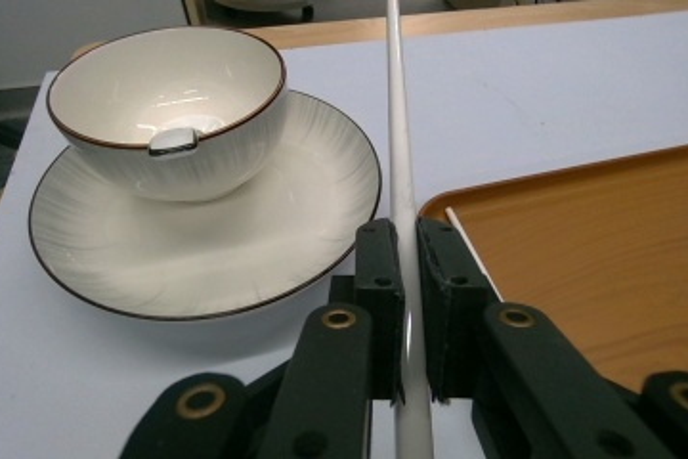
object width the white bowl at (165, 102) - 10.7 cm
